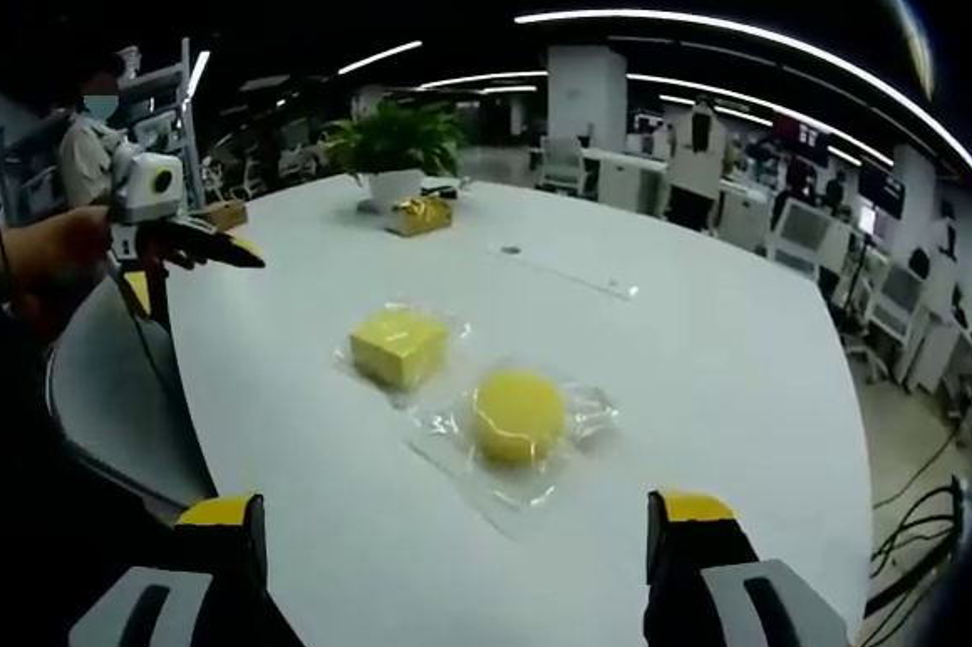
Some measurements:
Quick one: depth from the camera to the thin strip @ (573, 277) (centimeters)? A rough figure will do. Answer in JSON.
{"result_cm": 57}
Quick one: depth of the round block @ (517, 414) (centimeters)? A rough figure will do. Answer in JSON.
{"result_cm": 28}
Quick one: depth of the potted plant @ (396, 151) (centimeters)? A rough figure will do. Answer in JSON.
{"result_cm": 82}
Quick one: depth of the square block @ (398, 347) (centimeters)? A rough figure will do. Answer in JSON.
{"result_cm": 35}
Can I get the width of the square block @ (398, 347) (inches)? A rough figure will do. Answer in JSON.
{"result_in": 4}
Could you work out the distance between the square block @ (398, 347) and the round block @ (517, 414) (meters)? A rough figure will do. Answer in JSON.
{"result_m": 0.14}
